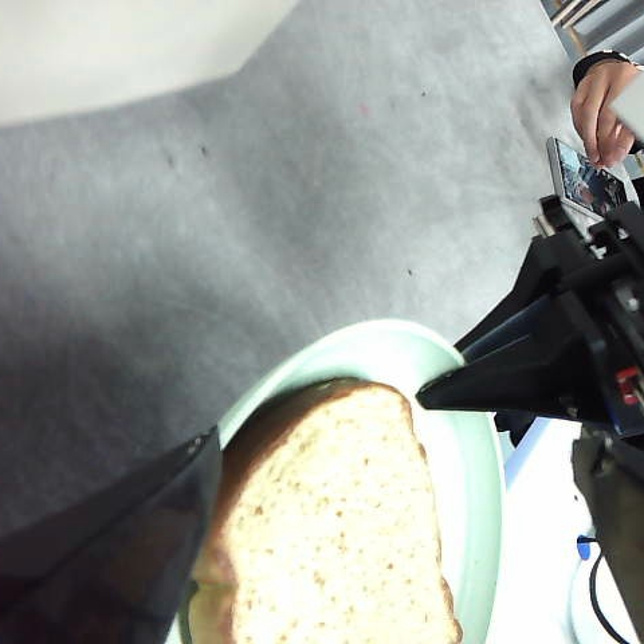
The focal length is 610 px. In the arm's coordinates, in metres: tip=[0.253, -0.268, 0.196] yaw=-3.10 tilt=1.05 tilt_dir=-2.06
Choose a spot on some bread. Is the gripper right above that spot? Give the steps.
Bread: pixel (322, 549)
Where the gripper would land: (313, 475)
Error right in the image: about 0.006 m
Error up in the image: about -0.017 m
Image right, in the arm's axes = (cos(yaw), sin(yaw)) = (cos(-3.10), sin(-3.10)) = (-0.999, -0.042)
Image up, in the arm's axes = (-sin(yaw), cos(yaw)) = (0.042, -0.999)
Move = error right * image right + error up * image up = 0.006 * (-0.999, -0.042) + (-0.017) * (0.042, -0.999) = (-0.007, 0.017) m
Target = tip + move = (0.253, -0.268) + (-0.007, 0.017) = (0.246, -0.251) m
Distance to move = sqrt((-0.007)^2 + 0.017^2) = 0.018 m
Lined up (within 0.02 m)? 0.018 < 0.02, so yes
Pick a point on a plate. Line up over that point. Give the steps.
Plate: pixel (399, 354)
Where the gripper would land: (313, 475)
Error right in the image: about 0.037 m
Error up in the image: about 0.048 m
Image right, in the arm's axes = (cos(yaw), sin(yaw)) = (cos(-3.10), sin(-3.10)) = (-0.999, -0.042)
Image up, in the arm's axes = (-sin(yaw), cos(yaw)) = (0.042, -0.999)
Move = error right * image right + error up * image up = 0.037 * (-0.999, -0.042) + 0.048 * (0.042, -0.999) = (-0.035, -0.050) m
Target = tip + move = (0.253, -0.268) + (-0.035, -0.050) = (0.218, -0.318) m
Distance to move = sqrt((-0.035)^2 + (-0.050)^2) = 0.061 m
Lined up already (within 0.02 m)? 0.061 >= 0.02, so no
